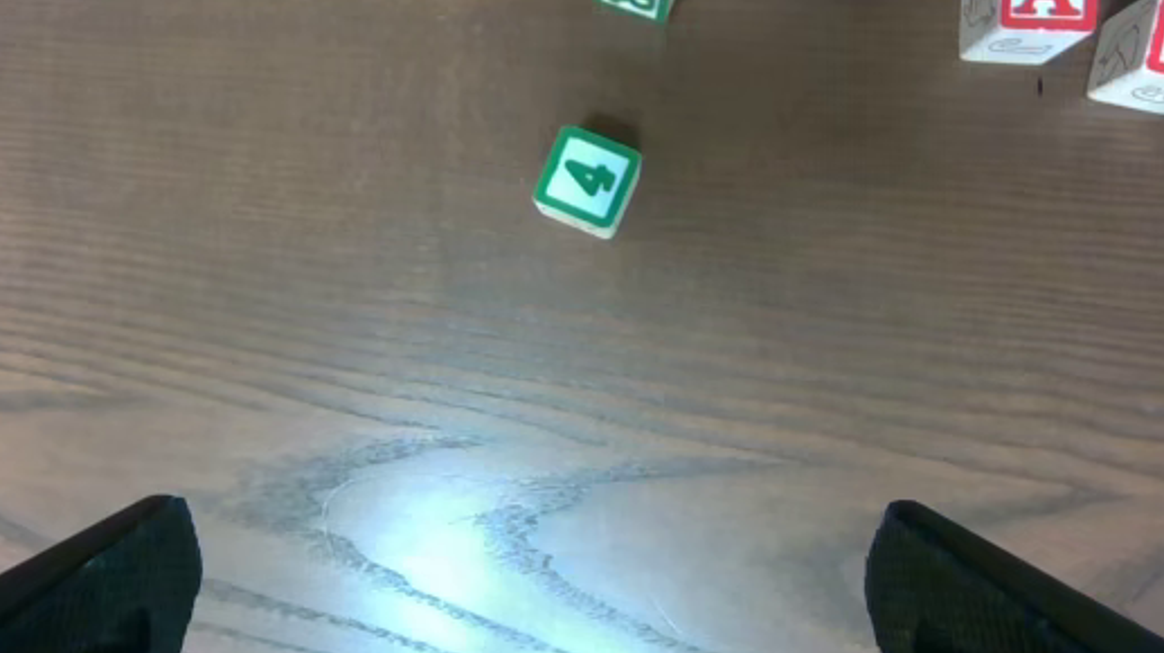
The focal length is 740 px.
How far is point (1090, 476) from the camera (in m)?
0.26
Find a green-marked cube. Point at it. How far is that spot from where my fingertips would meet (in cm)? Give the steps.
Where the fingertips would meet: pixel (518, 537), depth ≈ 9.5 cm
Green-marked cube: pixel (593, 167), depth ≈ 25.2 cm
Ahead = object depth - fingertip depth = 25.2 - 9.5 = 15.7 cm
Right of the fingertips ≈ 2.4 cm
Down from the fingertips ≈ -7.2 cm
Total distance = sqrt(ahead^2 + right^2 + down^2) = sqrt(15.7^2 + 2.4^2 + (-7.2)^2) = 17.4 cm
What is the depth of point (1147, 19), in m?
0.24
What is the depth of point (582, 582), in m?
0.27
